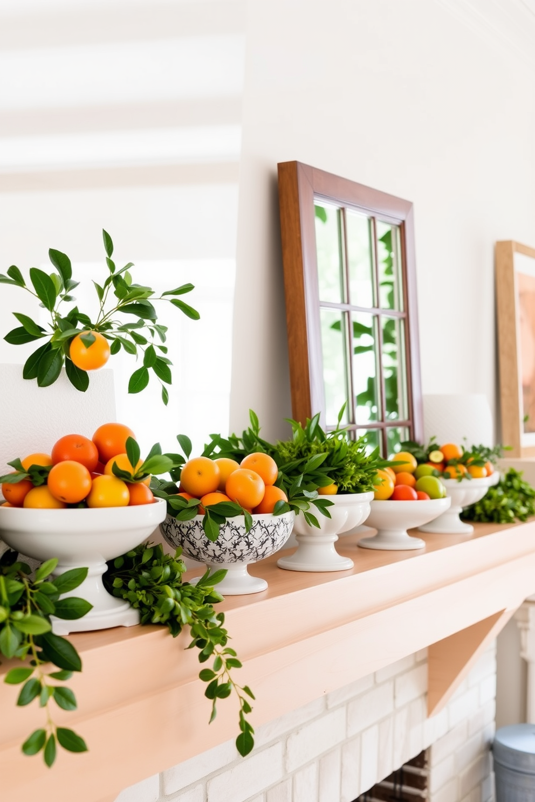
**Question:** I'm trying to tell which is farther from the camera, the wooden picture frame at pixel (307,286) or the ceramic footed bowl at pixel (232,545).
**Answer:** wooden picture frame

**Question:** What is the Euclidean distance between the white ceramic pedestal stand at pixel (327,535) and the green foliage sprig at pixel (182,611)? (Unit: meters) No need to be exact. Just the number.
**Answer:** 0.5

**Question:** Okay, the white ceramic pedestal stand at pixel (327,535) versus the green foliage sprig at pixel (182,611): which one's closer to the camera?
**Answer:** green foliage sprig

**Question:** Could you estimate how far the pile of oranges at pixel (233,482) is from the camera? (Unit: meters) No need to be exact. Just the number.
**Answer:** 2.0

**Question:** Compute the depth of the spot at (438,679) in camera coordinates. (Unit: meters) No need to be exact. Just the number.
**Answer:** 3.1

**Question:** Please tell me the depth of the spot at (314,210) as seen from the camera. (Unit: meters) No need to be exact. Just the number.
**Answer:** 2.7

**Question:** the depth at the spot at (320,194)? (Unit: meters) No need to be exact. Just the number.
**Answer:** 2.7

